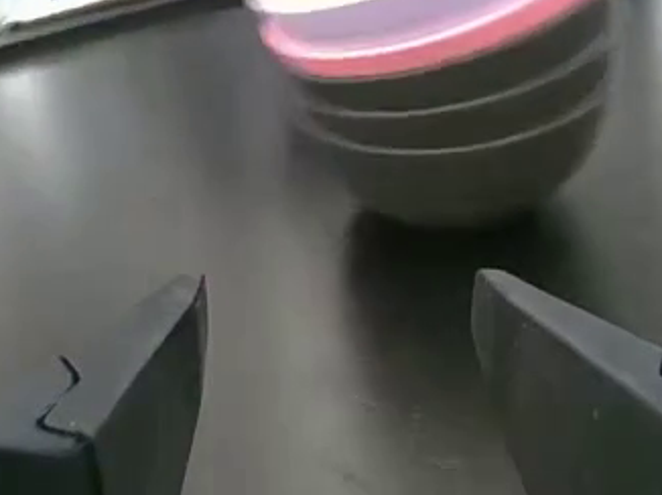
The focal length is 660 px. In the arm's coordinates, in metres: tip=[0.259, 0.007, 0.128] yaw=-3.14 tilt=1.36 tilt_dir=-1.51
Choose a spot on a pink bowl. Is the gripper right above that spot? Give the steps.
Pink bowl: at (524, 11)
Spot straight below the gripper: below the image
Gap right in the image ≈ 0.071 m
Gap up in the image ≈ 0.142 m
Image right, in the arm's axes = (cos(yaw), sin(yaw)) = (cos(-3.14), sin(-3.14)) = (-1.000, -0.002)
Image up, in the arm's axes = (-sin(yaw), cos(yaw)) = (0.002, -1.000)
Move = gap right * image right + gap up * image up = 0.071 * (-1.000, -0.002) + 0.142 * (0.002, -1.000) = (-0.071, -0.142) m
New position = tip + move = (0.259, 0.007) + (-0.071, -0.142) = (0.188, -0.135) m
Distance to move = sqrt((-0.071)^2 + (-0.142)^2) = 0.159 m
Lined up (within 0.02 m)? 0.159 >= 0.02, so no
